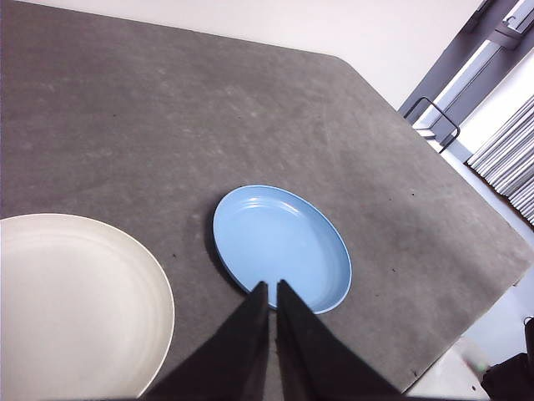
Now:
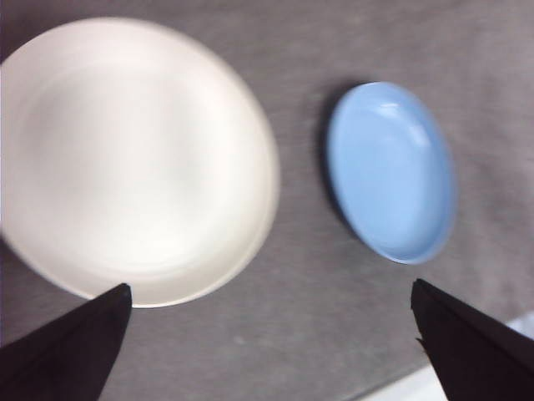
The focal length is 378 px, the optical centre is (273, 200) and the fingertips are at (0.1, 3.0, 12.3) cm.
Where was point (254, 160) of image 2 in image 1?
[151, 283]
